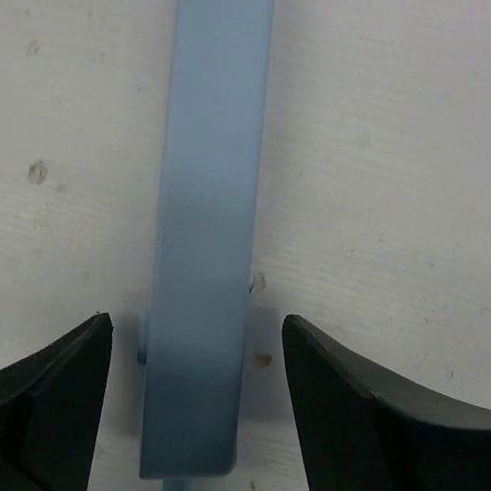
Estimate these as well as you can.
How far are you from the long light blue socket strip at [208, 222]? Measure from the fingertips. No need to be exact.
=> Looks like 40 millimetres.
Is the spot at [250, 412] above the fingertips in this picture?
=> No.
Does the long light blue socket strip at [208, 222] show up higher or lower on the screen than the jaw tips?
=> In the image, the long light blue socket strip at [208, 222] appears higher than the jaw tips.
